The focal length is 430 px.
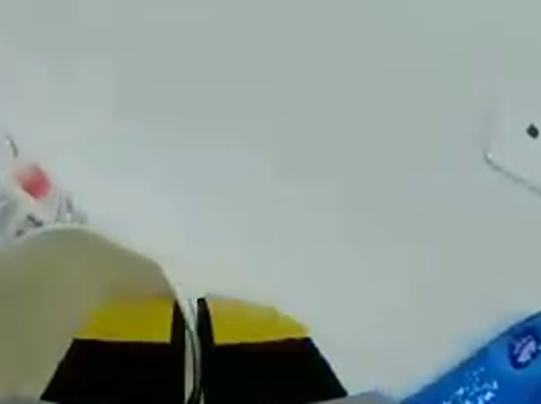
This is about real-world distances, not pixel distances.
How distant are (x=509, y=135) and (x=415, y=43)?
0.280 feet

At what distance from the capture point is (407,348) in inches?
7.50

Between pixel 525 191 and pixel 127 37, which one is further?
pixel 127 37

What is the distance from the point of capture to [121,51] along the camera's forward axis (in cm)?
24.9

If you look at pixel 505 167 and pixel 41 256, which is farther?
pixel 505 167

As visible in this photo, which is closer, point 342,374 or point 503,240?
point 342,374

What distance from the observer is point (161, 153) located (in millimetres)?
223

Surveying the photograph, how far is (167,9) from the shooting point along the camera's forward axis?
26.4 centimetres

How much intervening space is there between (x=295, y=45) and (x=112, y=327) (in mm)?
212

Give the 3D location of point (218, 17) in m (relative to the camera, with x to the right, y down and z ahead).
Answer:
(-0.032, -0.120, 0.261)

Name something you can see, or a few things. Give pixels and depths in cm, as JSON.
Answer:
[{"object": "pale cup", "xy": [47, 313], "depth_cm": 10.0}]

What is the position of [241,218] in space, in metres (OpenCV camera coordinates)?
(-0.014, 0.008, 0.212)

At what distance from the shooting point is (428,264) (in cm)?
20.6

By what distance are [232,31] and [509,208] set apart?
200mm

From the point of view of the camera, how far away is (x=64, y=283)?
0.100m

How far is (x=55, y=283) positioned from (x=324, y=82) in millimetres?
191

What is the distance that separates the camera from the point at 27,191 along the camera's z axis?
0.121m

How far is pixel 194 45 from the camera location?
252 mm
